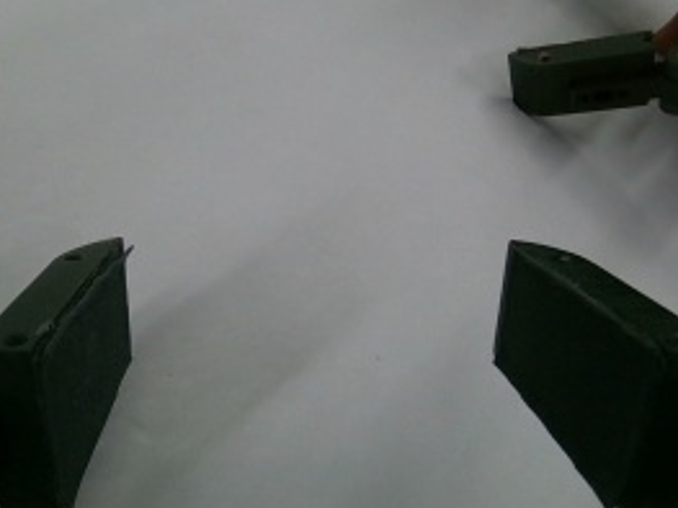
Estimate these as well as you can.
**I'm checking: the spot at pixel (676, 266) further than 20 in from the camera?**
No.

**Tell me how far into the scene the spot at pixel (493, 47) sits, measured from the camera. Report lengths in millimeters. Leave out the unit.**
212

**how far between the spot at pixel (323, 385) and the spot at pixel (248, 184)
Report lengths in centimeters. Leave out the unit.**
5.5

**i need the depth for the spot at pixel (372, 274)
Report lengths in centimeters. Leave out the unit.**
15.1

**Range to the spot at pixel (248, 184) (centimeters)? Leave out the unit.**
14.6

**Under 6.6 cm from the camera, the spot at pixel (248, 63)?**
No.

